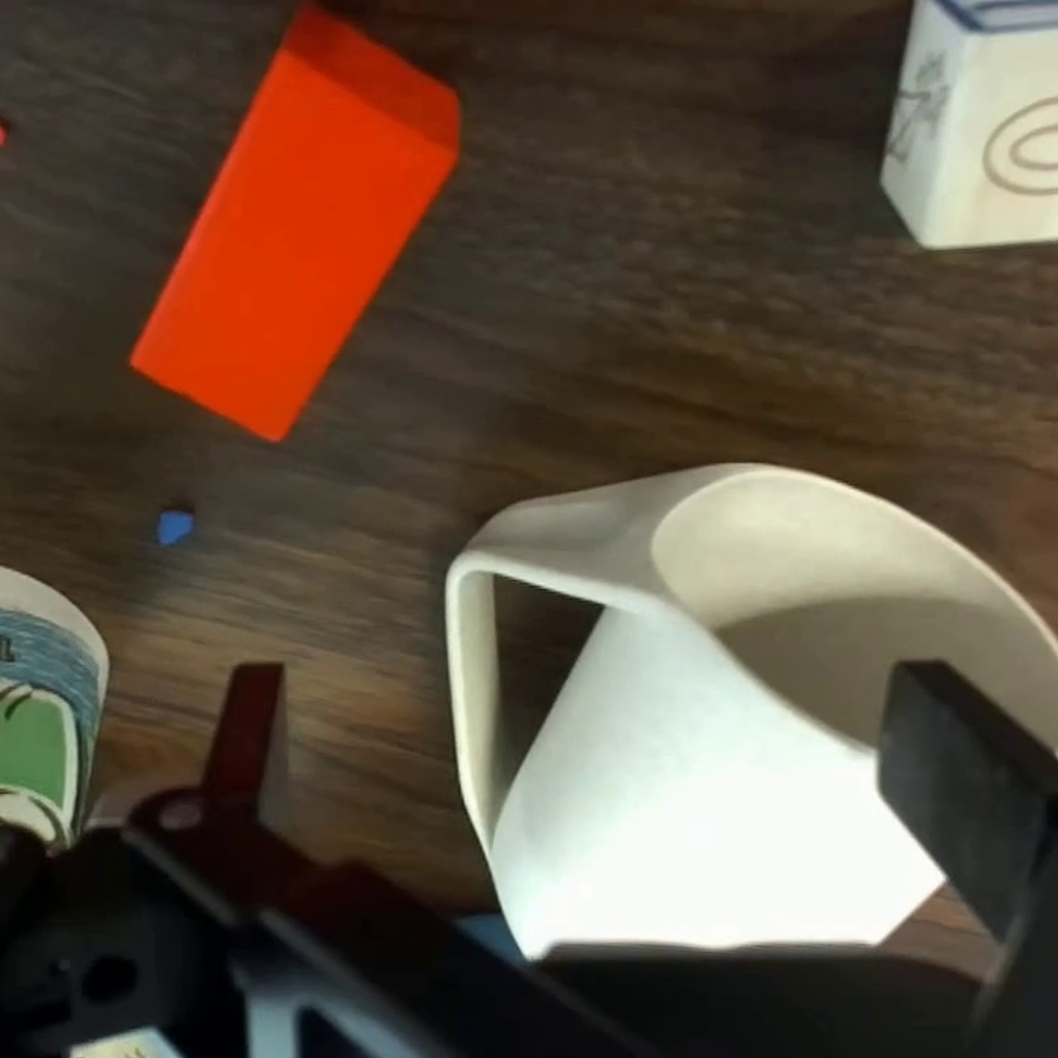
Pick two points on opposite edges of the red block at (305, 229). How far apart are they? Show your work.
Physical span: about 2.9 cm
Edge pixels: (214, 183), (387, 271)
Apparent span = sqrt((387 - 214)^2 + (271 - 183)^2) = 194 px
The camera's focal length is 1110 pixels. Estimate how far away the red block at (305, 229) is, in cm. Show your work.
Distance = focal length * physical span / apparent span = 1110 * 2.9 / 194 = 16.6 cm
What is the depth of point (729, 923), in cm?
20.1
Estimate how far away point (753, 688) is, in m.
0.18
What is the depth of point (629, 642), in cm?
20.1
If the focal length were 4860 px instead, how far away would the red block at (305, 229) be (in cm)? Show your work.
Distance = focal length * physical span / apparent span = 4860 * 2.9 / 194 = 72.6 cm
